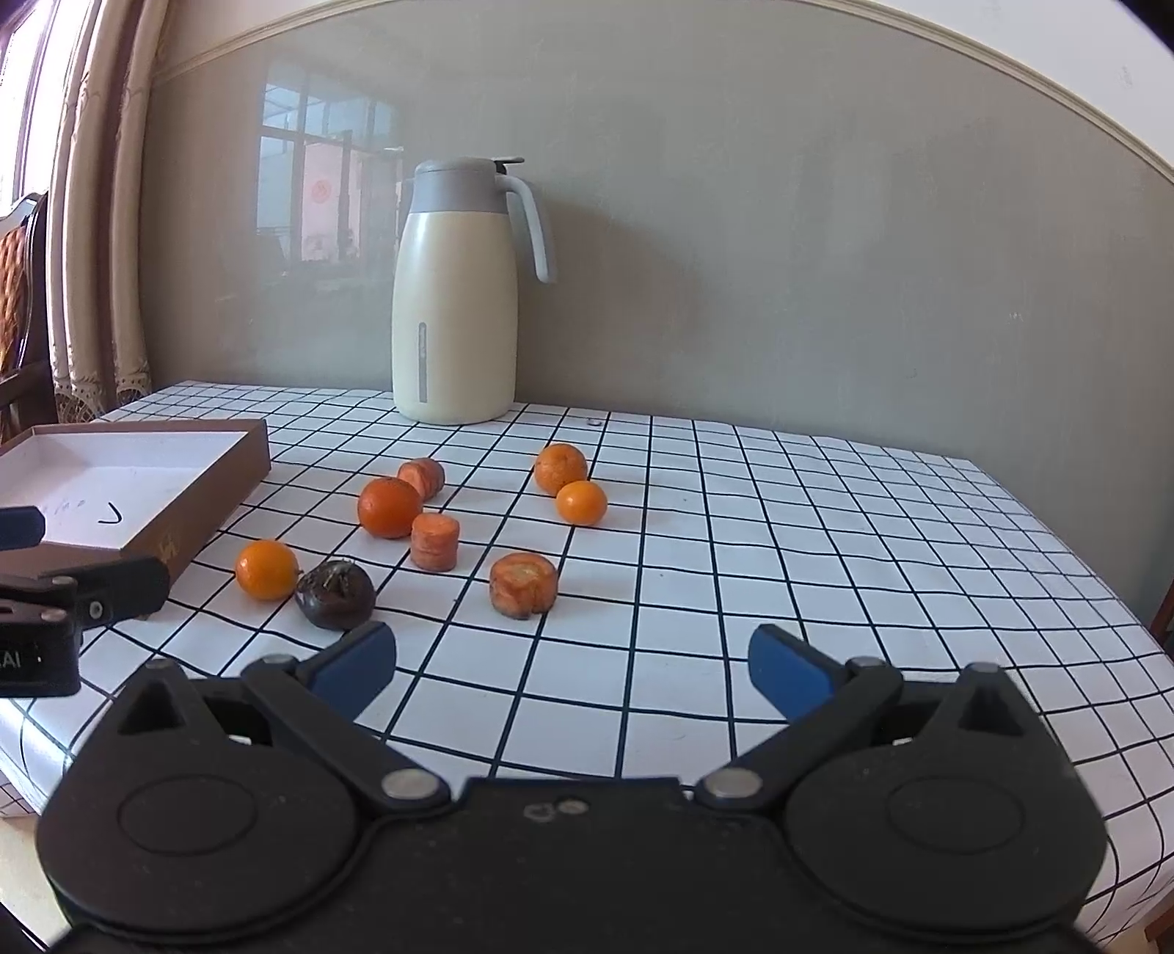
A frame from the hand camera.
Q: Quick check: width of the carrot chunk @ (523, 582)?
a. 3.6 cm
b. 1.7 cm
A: a
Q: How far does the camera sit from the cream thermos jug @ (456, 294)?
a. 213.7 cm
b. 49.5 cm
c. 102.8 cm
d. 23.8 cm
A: b
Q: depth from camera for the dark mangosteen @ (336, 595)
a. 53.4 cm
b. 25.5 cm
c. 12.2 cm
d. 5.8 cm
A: b
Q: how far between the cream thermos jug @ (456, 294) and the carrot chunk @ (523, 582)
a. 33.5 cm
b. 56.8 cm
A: a
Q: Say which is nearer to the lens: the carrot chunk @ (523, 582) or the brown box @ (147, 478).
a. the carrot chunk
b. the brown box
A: a
